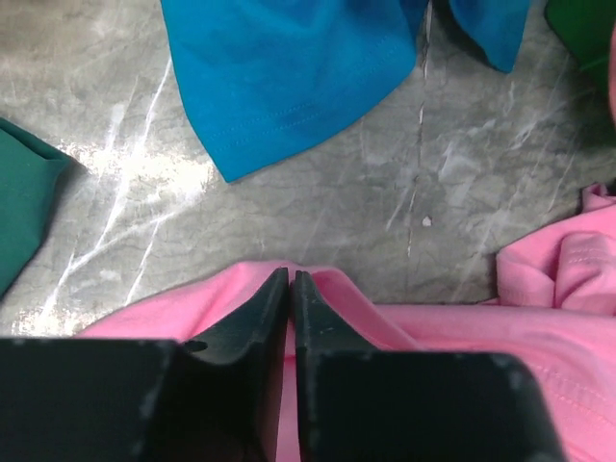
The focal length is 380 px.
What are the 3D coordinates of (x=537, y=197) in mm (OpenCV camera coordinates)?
(132, -20, 213)

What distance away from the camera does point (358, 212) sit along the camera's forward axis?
0.192m

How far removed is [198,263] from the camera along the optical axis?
0.582 feet

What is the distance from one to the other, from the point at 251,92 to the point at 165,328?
0.109 metres

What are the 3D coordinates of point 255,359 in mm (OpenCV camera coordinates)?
(-10, 24, 71)

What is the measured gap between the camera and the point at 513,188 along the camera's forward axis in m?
0.210

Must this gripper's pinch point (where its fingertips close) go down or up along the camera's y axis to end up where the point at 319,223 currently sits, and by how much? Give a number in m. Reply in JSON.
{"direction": "up", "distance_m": 0.022}

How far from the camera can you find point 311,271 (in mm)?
165

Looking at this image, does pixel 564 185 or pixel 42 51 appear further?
pixel 564 185

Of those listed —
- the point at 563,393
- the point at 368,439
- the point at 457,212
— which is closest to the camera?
the point at 368,439

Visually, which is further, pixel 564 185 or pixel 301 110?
pixel 564 185

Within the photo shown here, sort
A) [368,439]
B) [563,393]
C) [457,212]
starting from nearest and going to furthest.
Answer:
1. [368,439]
2. [563,393]
3. [457,212]

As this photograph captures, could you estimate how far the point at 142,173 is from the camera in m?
0.171

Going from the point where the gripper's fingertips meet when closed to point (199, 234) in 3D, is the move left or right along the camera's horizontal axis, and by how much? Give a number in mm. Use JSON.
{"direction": "left", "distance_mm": 44}

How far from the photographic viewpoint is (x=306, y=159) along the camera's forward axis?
18.6 cm

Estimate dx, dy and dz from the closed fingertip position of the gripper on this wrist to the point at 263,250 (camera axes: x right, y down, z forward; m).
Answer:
(-0.015, -0.009, 0.034)

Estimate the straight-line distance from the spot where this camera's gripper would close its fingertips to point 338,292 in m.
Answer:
0.026

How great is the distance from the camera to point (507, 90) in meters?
0.207

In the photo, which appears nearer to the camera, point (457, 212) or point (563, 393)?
point (563, 393)

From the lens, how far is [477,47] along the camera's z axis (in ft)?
0.664

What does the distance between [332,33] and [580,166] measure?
0.166 meters

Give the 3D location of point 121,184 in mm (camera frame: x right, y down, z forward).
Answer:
(-84, -22, 170)

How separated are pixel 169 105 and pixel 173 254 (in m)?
0.069

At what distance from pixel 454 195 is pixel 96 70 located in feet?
0.606

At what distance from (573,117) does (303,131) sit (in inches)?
6.36

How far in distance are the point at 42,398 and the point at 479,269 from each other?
0.212m

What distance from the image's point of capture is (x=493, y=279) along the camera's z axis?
0.687 ft
